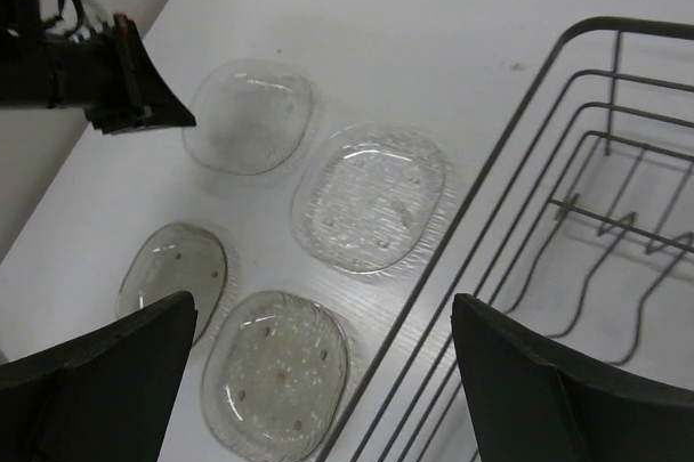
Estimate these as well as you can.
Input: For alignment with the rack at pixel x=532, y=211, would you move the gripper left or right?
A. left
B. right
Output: B.
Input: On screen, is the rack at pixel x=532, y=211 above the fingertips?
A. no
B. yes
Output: B.
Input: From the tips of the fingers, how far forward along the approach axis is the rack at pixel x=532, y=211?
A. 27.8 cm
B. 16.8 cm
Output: B.
